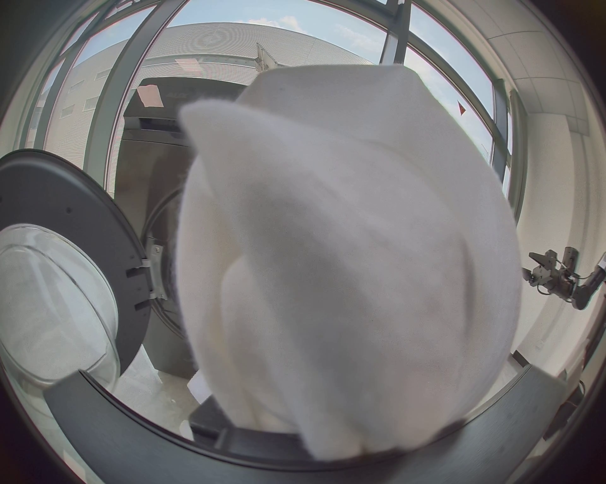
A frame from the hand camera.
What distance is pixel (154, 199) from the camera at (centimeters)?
About 22.3 centimeters.
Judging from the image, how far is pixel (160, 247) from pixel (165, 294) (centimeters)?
About 11.2 centimeters.
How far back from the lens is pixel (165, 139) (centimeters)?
About 19.2 centimeters.
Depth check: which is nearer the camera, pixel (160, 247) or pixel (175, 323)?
Pixel (160, 247).
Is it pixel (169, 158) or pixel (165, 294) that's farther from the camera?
Pixel (165, 294).
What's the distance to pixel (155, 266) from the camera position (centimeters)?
About 26.2 centimeters.
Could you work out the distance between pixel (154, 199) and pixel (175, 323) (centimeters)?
About 29.3 centimeters.
